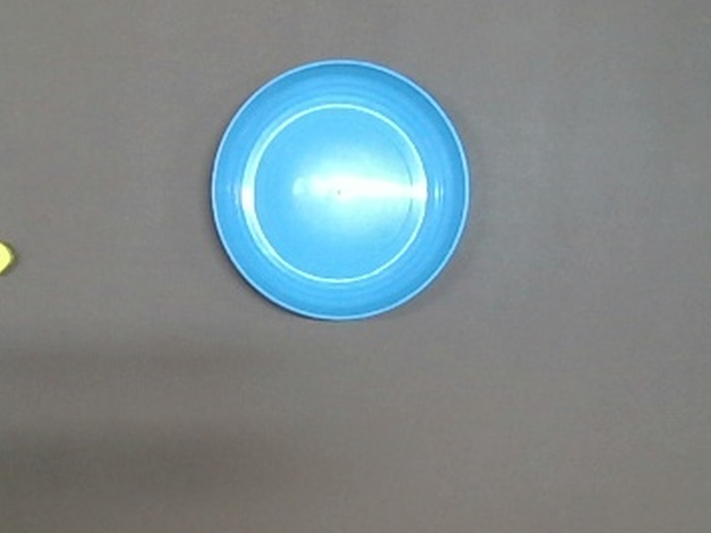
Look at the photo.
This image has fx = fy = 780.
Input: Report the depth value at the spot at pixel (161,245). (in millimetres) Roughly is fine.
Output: 611
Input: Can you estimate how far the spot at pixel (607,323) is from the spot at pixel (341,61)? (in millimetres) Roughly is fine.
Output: 299
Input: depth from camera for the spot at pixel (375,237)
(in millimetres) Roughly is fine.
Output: 621
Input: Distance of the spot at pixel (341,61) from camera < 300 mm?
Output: No.
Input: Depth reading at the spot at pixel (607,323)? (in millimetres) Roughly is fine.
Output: 643
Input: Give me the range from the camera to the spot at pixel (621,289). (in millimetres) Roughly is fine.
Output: 643
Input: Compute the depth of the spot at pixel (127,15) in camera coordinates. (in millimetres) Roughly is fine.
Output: 605
